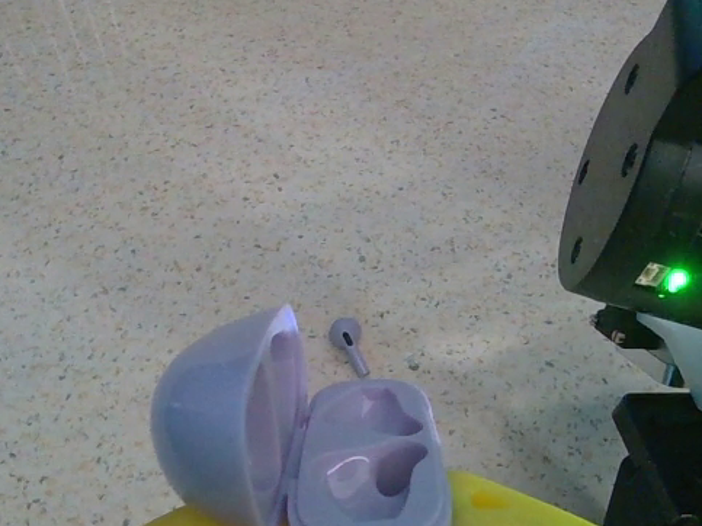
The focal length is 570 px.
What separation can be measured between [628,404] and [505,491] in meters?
0.126

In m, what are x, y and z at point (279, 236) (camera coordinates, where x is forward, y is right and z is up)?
(0.338, -0.042, 0.015)

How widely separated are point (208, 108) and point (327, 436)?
36.7cm

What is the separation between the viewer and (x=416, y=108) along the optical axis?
41.5 centimetres

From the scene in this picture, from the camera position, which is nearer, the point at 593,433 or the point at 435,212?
the point at 593,433

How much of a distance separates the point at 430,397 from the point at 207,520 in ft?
0.730

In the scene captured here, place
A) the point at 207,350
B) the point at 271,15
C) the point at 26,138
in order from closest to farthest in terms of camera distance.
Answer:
the point at 207,350 → the point at 26,138 → the point at 271,15

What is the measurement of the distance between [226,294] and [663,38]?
249mm

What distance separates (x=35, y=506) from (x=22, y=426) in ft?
0.130

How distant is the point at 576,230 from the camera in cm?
13.2

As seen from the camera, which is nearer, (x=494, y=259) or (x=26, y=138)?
(x=494, y=259)

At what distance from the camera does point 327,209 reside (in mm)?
352

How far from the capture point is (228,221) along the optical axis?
1.126 ft

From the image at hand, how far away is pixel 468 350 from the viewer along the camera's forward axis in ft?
0.970

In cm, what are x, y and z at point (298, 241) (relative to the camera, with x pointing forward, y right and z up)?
(33.5, -3.0, 1.2)

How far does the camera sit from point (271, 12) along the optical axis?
483mm

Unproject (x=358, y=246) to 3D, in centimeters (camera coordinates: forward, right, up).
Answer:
(33.6, 0.5, 0.9)

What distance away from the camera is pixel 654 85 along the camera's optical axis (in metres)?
0.101

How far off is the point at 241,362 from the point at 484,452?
222mm

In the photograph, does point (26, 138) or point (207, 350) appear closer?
point (207, 350)

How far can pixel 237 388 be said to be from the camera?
65 mm

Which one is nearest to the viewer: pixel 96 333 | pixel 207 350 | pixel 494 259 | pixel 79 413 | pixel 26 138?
pixel 207 350

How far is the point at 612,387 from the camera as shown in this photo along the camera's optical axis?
28.5cm
